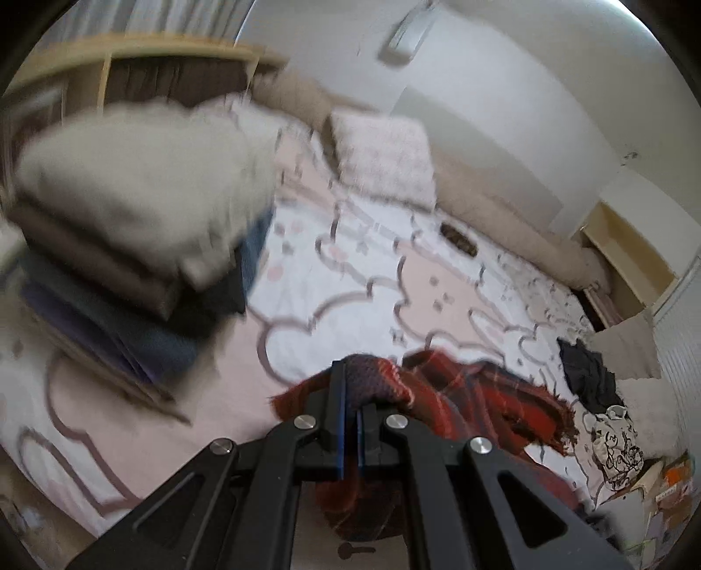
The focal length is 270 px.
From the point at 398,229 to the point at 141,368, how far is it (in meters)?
0.685

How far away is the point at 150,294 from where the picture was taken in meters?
0.166

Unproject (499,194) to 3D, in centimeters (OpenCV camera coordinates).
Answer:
(76.6, -51.9, 112.0)

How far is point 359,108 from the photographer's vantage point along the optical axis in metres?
0.967

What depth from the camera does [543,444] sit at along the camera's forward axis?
379mm

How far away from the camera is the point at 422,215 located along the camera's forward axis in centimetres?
89.4

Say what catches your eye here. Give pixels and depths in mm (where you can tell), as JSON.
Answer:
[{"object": "printed white garment", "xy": [613, 443]}, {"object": "bed", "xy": [351, 307], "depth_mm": 455}, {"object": "pillow", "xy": [385, 157], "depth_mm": 794}]

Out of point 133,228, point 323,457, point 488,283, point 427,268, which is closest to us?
point 323,457

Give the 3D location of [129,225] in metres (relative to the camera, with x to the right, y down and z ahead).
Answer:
(-0.159, -0.053, 0.145)

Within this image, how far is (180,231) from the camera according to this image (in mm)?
161

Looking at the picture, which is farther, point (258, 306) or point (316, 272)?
point (316, 272)

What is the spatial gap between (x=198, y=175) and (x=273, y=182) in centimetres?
11.1

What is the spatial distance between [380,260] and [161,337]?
18.88 inches

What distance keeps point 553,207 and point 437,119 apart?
919 mm

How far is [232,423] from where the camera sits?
0.245 metres

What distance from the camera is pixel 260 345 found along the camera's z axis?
0.331 meters

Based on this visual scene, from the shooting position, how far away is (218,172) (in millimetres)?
211

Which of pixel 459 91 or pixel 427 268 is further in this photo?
pixel 459 91
